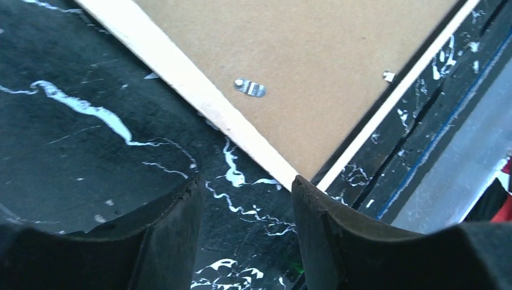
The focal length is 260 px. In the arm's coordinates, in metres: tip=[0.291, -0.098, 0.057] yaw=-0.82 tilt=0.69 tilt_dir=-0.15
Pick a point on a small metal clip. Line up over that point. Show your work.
Small metal clip: at (247, 87)
Going straight down, the gripper lands at: (216, 151)
Offset right in the image ≈ 0.018 m
Offset up in the image ≈ 0.044 m
Image right, in the arm's axes = (cos(yaw), sin(yaw)) = (cos(-0.82), sin(-0.82)) = (0.682, -0.731)
Image up, in the arm's axes = (-sin(yaw), cos(yaw)) = (0.731, 0.682)
Move = offset right × image right + offset up × image up = 0.018 × (0.682, -0.731) + 0.044 × (0.731, 0.682) = (0.044, 0.017) m
Target = tip + move = (0.291, -0.098) + (0.044, 0.017) = (0.335, -0.081) m
Length of the move = √(0.044² + 0.017²) = 0.047 m
Lined up to begin with (within 0.02 m)? 0.047 ≥ 0.02, so no
